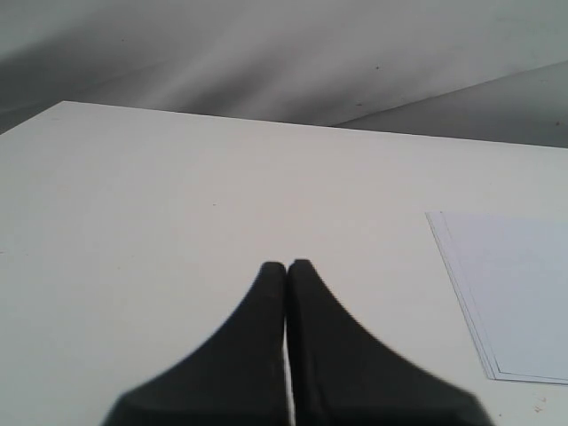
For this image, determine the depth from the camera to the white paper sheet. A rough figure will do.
41 centimetres

